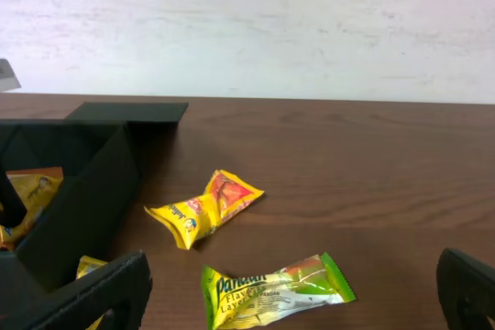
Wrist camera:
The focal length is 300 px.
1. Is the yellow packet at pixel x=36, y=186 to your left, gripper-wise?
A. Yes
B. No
A. Yes
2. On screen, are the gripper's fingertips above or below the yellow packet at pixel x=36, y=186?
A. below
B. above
A. below
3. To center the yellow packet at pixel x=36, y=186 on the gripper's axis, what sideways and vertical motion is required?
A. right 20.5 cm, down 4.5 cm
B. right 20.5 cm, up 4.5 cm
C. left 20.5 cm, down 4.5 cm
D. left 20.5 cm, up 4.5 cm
C. left 20.5 cm, down 4.5 cm
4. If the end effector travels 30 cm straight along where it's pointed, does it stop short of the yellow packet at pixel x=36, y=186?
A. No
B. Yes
A. No
